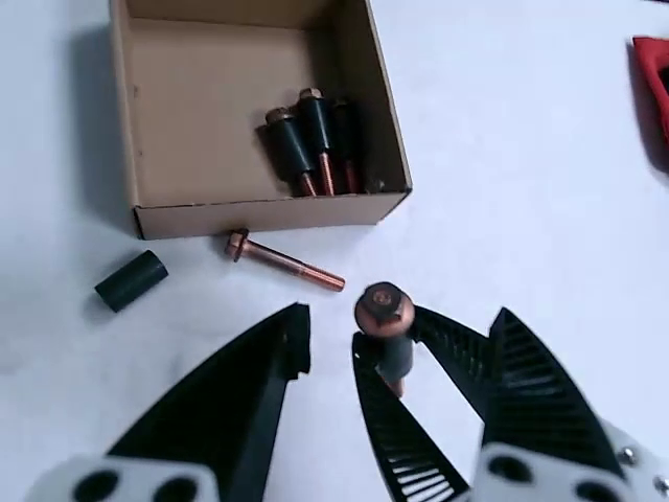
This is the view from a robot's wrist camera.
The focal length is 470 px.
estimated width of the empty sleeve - 1.9cm.
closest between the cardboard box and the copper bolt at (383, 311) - The copper bolt.
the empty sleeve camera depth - 25.6cm.
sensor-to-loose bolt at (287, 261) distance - 29.3cm.
